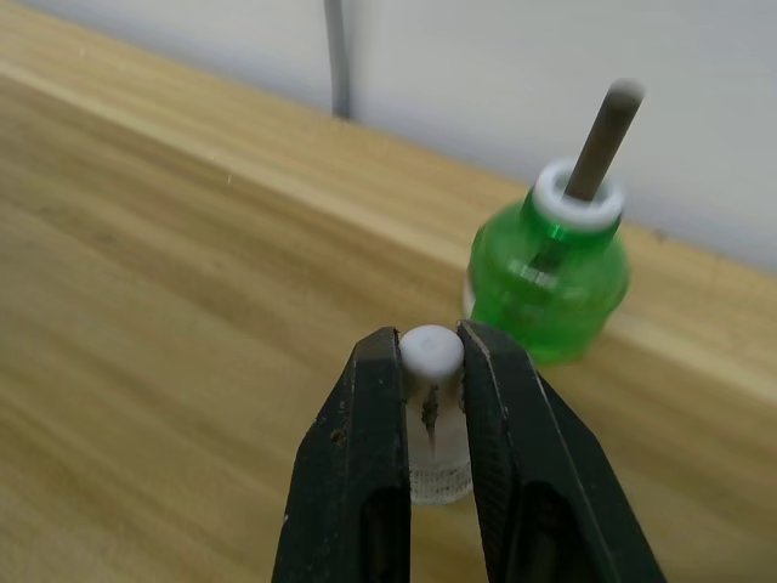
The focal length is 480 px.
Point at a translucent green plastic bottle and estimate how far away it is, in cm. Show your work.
Location: (549, 266)
Edges: (492, 217), (618, 303)
Apparent size = sqrt((618 - 492)^2 + (303 - 217)^2) = 153 px
Real size ≈ 4.4 cm
Distance from the camera = focal length * real size / apparent size = 480 * 4.4 / 153 = 13.8 cm
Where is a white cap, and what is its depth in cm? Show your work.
Location: (578, 215)
Edges: (539, 177), (614, 221)
Apparent size = sqrt((614 - 539)^2 + (221 - 177)^2) = 87 px
Real size ≈ 2.2 cm
Distance from the camera = focal length * real size / apparent size = 480 * 2.2 / 87 = 12.1 cm
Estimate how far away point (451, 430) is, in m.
0.096
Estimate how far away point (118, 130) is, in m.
0.233
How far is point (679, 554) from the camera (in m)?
0.128
